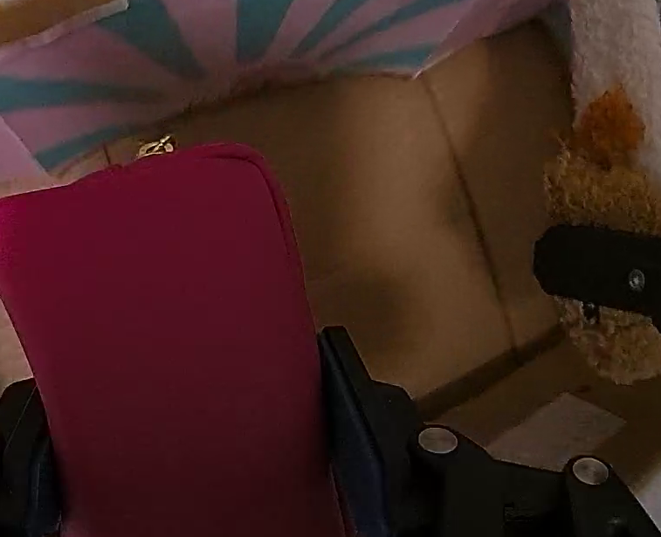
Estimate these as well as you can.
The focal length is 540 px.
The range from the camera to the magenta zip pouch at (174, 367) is 87 mm.
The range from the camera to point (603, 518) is 67 mm.
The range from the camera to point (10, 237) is 79 mm.
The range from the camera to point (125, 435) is 84 mm.
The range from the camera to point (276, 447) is 94 mm.
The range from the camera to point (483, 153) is 222 mm.
